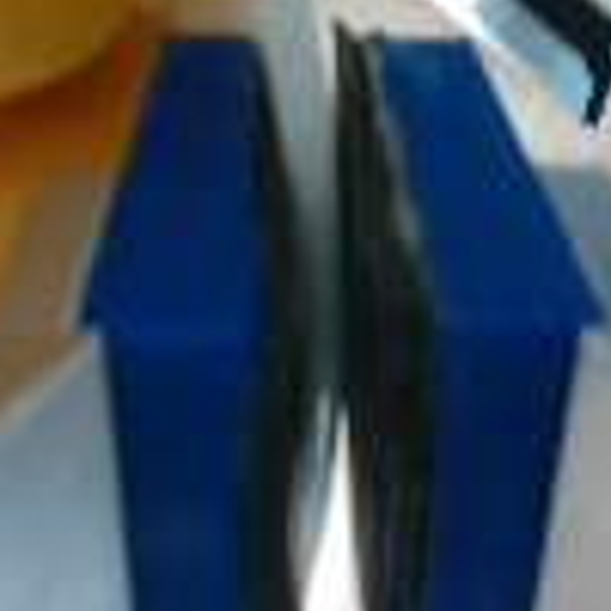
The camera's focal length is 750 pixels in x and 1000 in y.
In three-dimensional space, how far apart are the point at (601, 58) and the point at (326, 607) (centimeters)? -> approx. 24.2 centimeters
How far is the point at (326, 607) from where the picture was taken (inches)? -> approx. 15.9 inches
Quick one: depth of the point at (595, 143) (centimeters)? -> approx. 36.8 centimeters
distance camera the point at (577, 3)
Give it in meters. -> approx. 0.318 meters
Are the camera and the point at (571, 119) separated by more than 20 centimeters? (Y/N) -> Y
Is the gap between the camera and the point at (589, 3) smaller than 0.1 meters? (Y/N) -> N
